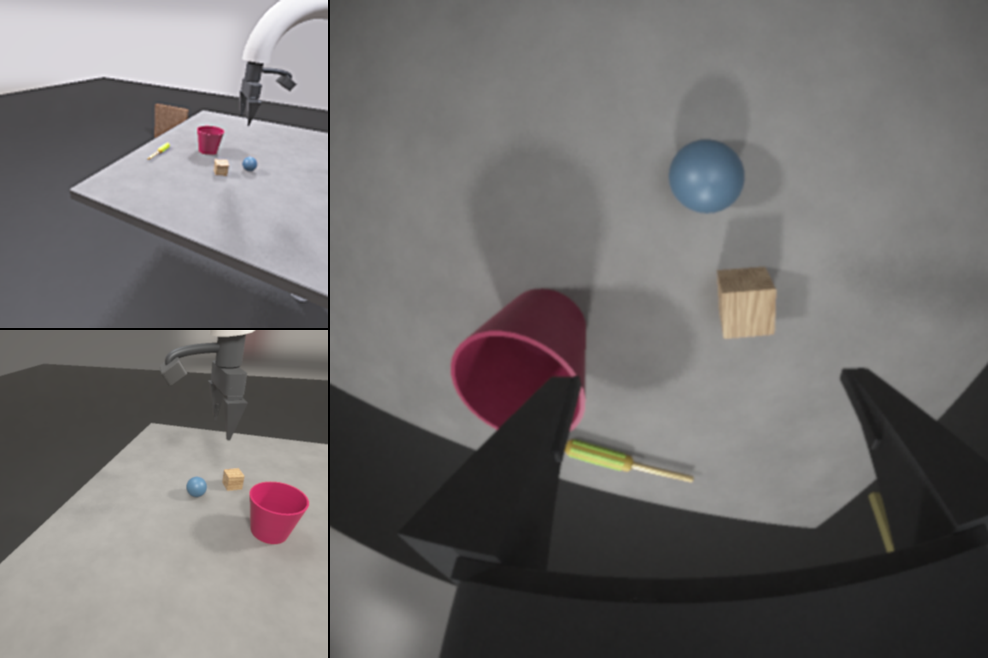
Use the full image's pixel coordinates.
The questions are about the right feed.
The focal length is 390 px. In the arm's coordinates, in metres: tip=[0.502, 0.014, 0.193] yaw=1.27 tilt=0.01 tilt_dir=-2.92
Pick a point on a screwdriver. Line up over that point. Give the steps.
Screwdriver: pixel (615, 460)
Spot straight below the gripper: (695, 225)
Offset right in the picture ≈ -0.076 m
Offset up in the picture ≈ -0.220 m
Picture right, in the arm's axes = (cos(yaw), sin(yaw)) = (cos(1.27), sin(1.27)) = (0.296, 0.955)
Picture up, in the arm's axes = (-sin(yaw), cos(yaw)) = (-0.955, 0.296)
Move = offset right · picture right + offset up · picture up = -0.076 · (0.296, 0.955) + (-0.220) · (-0.955, 0.296) = (0.188, -0.138) m
Goal = tip + move = (0.502, 0.014) + (0.188, -0.138) = (0.690, -0.124) m
Length of the move = √(0.188² + (-0.138)²) = 0.233 m
Lined up to begin with (within 0.02 m)? 0.233 ≥ 0.02, so no
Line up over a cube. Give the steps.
Cube: pixel (746, 302)
Spot straight below the gripper: (695, 225)
Offset right in the picture ≈ 0.031 m
Offset up in the picture ≈ -0.038 m
Picture right, in the arm's axes = (cos(yaw), sin(yaw)) = (cos(1.27), sin(1.27)) = (0.296, 0.955)
Picture up, in the arm's axes = (-sin(yaw), cos(yaw)) = (-0.955, 0.296)
Move = offset right · picture right + offset up · picture up = 0.031 · (0.296, 0.955) + (-0.038) · (-0.955, 0.296) = (0.045, 0.018) m
Goal = tip + move = (0.502, 0.014) + (0.045, 0.018) = (0.547, 0.032) m
Length of the move = √(0.045² + 0.018²) = 0.048 m
Lined up to begin with (within 0.02 m)? 0.048 ≥ 0.02, so no
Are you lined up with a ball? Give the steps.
Ball: pixel (706, 175)
Spot straight below the gripper: (695, 225)
Offset right in the picture ≈ 0.004 m
Offset up in the picture ≈ 0.041 m
Picture right, in the arm's axes = (cos(yaw), sin(yaw)) = (cos(1.27), sin(1.27)) = (0.296, 0.955)
Picture up, in the arm's axes = (-sin(yaw), cos(yaw)) = (-0.955, 0.296)
Move = offset right · picture right + offset up · picture up = 0.004 · (0.296, 0.955) + 0.041 · (-0.955, 0.296) = (-0.038, 0.016) m
Goal = tip + move = (0.502, 0.014) + (-0.038, 0.016) = (0.464, 0.030) m
Length of the move = √((-0.038)² + 0.016²) = 0.041 m
Lined up (within 0.02 m)? 0.041 ≥ 0.02, so no
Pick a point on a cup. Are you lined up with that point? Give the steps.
Cup: pixel (517, 364)
Spot straight below the gripper: (695, 225)
Offset right in the picture ≈ -0.137 m
Offset up in the picture ≈ -0.094 m
Picture right, in the arm's axes = (cos(yaw), sin(yaw)) = (cos(1.27), sin(1.27)) = (0.296, 0.955)
Picture up, in the arm's axes = (-sin(yaw), cos(yaw)) = (-0.955, 0.296)
Move = offset right · picture right + offset up · picture up = -0.137 · (0.296, 0.955) + (-0.094) · (-0.955, 0.296) = (0.049, -0.159) m
Goal = tip + move = (0.502, 0.014) + (0.049, -0.159) = (0.551, -0.145) m
Length of the move = √(0.049² + (-0.159)²) = 0.166 m
Lined up (within 0.02 m)? 0.166 ≥ 0.02, so no
